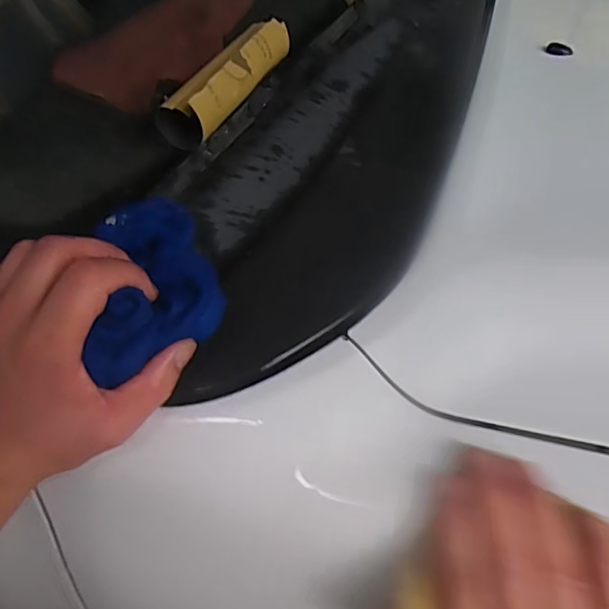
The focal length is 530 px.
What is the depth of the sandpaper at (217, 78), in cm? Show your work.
Edges: (165, 139), (287, 28)
Physical size: about 13.1 cm
Size in pixels = sqrt((287 - 165)^2 + (139 - 28)^2) = 165 px
Distance from the camera = focal length * physical size / size in pixels = 530 * 13.1 / 165 = 42.1 cm
